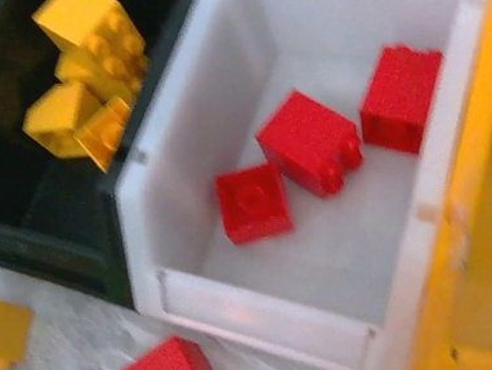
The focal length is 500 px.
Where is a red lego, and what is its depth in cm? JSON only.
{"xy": [307, 139], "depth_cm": 23.6}
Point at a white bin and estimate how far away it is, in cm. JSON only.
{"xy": [299, 7], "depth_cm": 24.9}
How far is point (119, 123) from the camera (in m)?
0.258
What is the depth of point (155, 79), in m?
0.214
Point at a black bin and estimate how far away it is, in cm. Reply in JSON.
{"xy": [18, 208], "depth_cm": 29.2}
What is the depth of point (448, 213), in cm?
16.3
